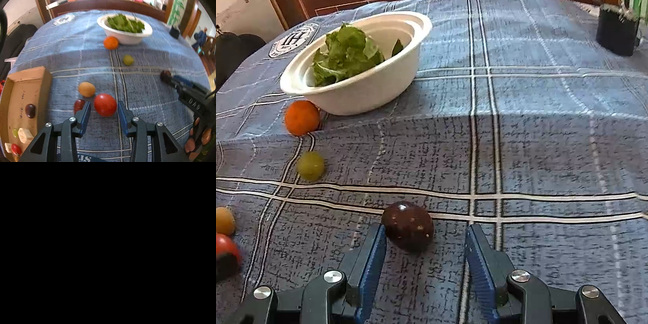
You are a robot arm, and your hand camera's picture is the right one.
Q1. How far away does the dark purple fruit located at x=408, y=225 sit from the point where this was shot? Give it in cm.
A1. 12.1 centimetres

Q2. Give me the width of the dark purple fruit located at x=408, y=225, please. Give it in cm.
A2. 2.9 centimetres

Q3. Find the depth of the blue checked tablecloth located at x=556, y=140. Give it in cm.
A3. 15.0 centimetres

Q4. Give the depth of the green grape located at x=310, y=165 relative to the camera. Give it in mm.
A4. 170 millimetres

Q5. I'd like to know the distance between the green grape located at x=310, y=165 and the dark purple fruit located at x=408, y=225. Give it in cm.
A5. 9.6 centimetres

